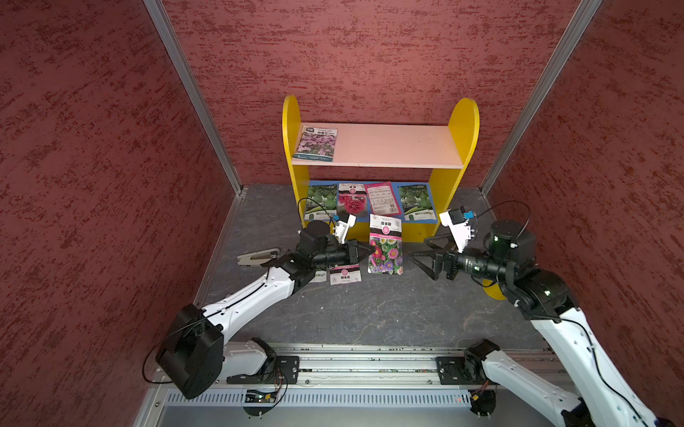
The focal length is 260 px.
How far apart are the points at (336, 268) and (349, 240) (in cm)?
32.8
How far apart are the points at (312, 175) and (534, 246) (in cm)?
94.7
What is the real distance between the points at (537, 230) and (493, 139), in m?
0.402
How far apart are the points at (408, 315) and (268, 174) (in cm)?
85.5
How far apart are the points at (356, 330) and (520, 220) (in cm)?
76.5
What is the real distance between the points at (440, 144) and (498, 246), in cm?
41.9
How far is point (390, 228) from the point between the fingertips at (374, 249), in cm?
8.9
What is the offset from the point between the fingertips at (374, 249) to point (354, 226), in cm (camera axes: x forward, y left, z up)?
-2.0, 5.8, 6.8
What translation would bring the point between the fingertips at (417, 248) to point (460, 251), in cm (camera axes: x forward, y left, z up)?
-7.9, -7.0, 0.4
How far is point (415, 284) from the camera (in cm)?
93.1
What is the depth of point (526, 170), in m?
0.997
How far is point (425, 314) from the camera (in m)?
0.866
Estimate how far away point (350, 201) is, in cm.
98.6
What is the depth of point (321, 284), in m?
0.930
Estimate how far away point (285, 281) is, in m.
0.553
